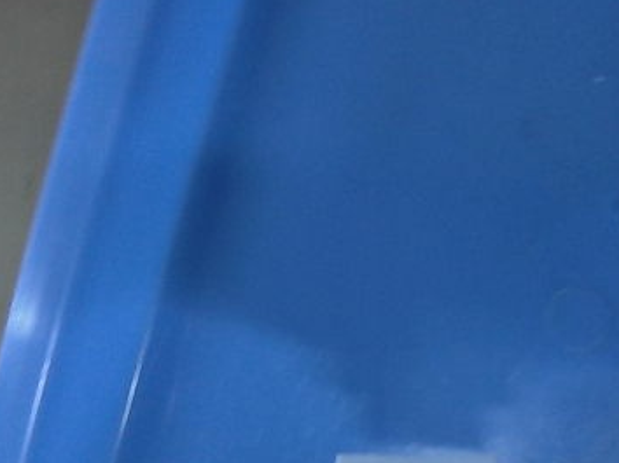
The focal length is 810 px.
- Please estimate how far the point at x=354, y=240 lies from the point at x=537, y=212. [meters] Tell me briefly.
- roughly 0.05 m
- Estimate depth: the point at x=65, y=65. [meters] Answer in a sentence.
- It's 0.22 m away.
- How far does the point at x=537, y=212 lie from the point of view of this shot (meters)? Answer in a sentence.
- The depth is 0.20 m.
- Depth estimate for the point at x=354, y=240, please. [meters] Tell me briefly.
- Close to 0.21 m.
- The point at x=530, y=186 is how far from the camera (meters)? Answer in a sentence.
- It's 0.20 m away.
